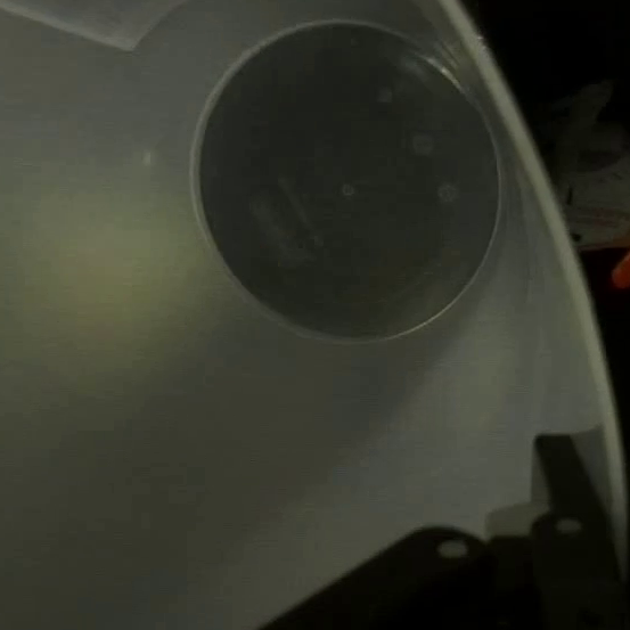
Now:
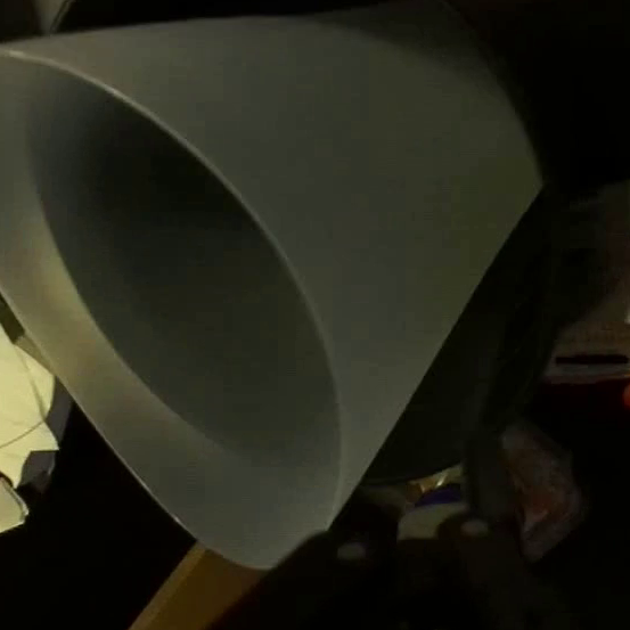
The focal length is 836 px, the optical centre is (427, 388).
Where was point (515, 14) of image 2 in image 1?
out of view
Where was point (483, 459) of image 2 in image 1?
on the gripper
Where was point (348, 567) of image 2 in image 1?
on the gripper
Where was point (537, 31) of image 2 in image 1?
out of view
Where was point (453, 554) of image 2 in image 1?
on the gripper
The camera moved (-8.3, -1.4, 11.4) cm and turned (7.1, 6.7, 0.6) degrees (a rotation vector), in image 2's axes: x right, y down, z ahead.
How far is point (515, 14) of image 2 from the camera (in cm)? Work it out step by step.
In image 1: out of view, so can't triangulate
Estimated depth ≈ 58.5 cm
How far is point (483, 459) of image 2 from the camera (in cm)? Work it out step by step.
In image 1: it moves with the camera, so can't triangulate
Estimated depth ≈ 15.4 cm
